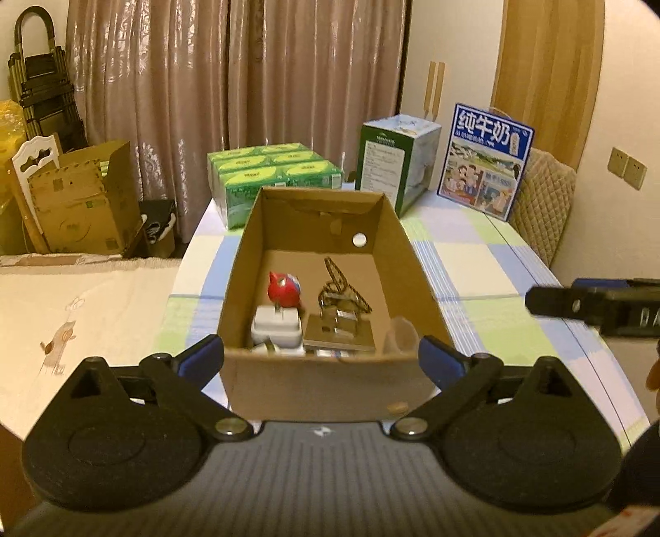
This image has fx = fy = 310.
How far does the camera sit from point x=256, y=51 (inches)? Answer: 47.9 in.
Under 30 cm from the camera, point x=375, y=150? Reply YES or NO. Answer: NO.
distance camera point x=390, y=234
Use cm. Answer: 47.0 cm.
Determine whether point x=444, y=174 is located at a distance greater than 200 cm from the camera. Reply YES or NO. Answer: NO.
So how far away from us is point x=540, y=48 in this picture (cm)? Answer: 58.6 cm.
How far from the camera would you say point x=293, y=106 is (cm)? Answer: 145.6 cm.
